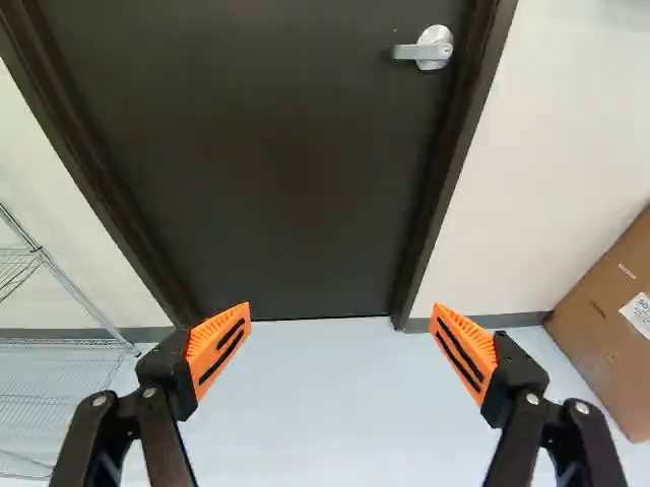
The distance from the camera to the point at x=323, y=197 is 77.5 cm.
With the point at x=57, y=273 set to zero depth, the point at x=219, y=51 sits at -18.9 cm.
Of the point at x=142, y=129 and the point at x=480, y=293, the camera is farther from the point at x=480, y=293.
